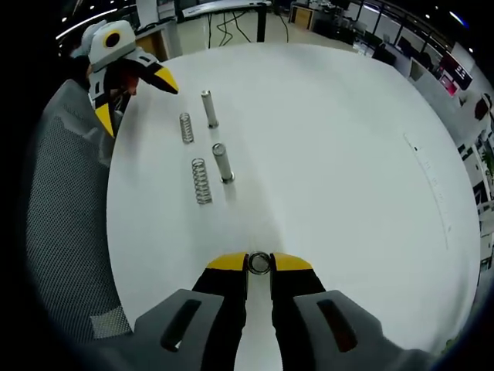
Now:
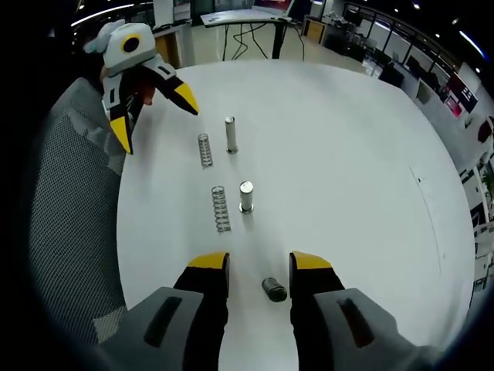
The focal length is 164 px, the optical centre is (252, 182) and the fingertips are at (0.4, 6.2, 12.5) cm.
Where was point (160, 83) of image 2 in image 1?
[141, 72]
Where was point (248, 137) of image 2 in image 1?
[230, 116]
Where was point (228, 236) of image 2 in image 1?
[209, 208]
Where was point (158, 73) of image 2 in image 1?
[139, 62]
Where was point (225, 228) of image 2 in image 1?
[206, 200]
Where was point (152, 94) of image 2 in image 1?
[136, 84]
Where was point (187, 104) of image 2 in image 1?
[167, 85]
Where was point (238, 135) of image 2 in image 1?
[219, 112]
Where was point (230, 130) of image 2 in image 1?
[208, 104]
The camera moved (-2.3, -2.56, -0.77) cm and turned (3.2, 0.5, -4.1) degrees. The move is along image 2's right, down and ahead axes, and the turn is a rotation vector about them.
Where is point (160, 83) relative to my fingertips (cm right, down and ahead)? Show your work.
Same point in image 1: (141, 72)
Lens distortion: too large to triangulate
Depth: about 16.4 cm
Right of the camera: about -12.5 cm
Down from the camera: about -13.3 cm
Offset = (right, down, depth) - fingertips = (-12.5, -13.3, 16.4) - (0.4, 6.2, 12.5) = (-12.9, -19.5, 3.9) cm
Between the fingers? no
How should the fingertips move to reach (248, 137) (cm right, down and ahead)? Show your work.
Same point in image 1: (230, 116)
Lens distortion: too large to triangulate
Depth: about 24.5 cm
Right of the camera: about -0.7 cm
Down from the camera: about -7.0 cm
Offset = (right, down, depth) - fingertips = (-0.7, -7.0, 24.5) - (0.4, 6.2, 12.5) = (-1.1, -13.2, 12.0) cm
Between the fingers? no
